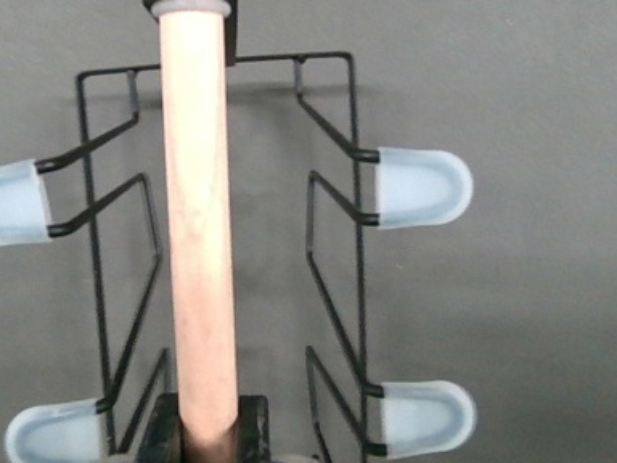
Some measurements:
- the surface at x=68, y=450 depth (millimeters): 159
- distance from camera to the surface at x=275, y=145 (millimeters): 344
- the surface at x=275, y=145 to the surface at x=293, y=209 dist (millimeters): 37
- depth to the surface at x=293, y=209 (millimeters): 350
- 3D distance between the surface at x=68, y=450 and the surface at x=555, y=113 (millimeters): 311
